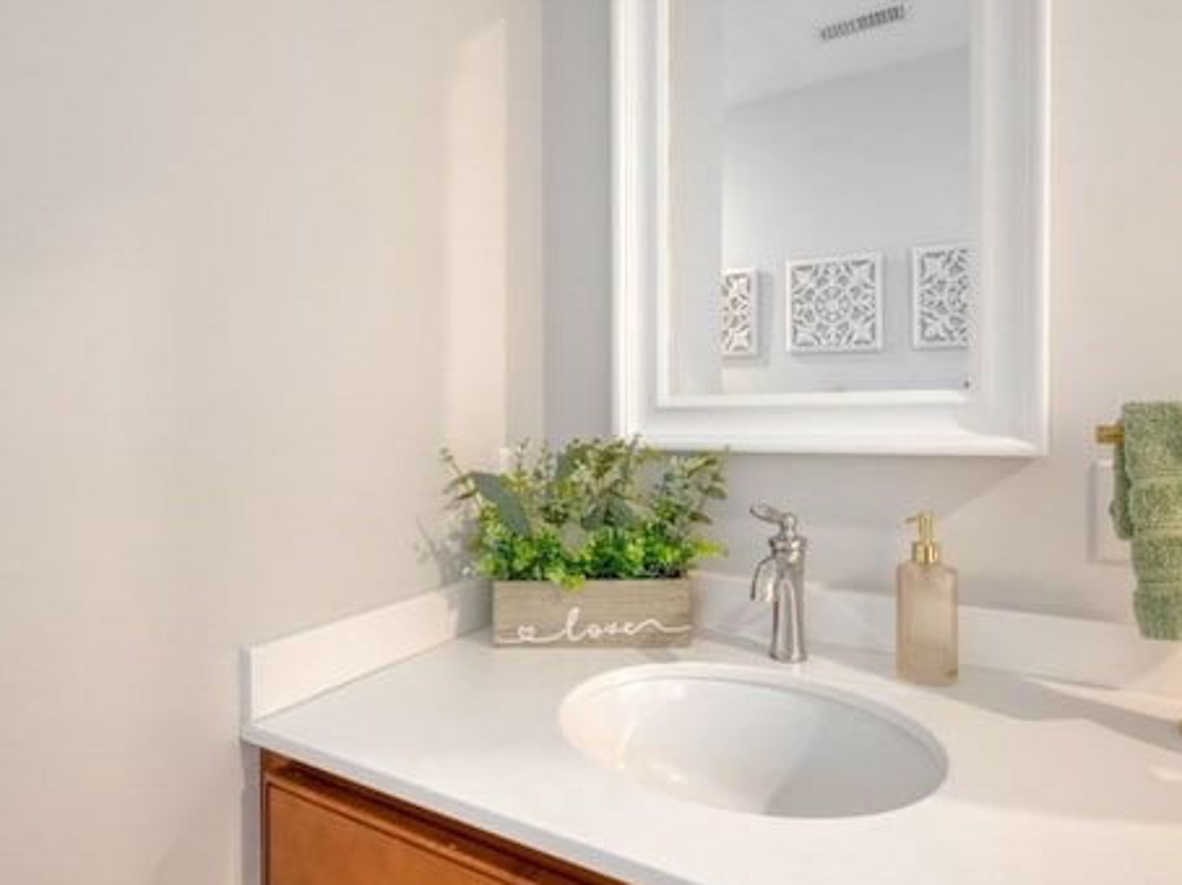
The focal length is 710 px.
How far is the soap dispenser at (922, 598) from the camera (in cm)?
81.4
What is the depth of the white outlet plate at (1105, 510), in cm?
80.2
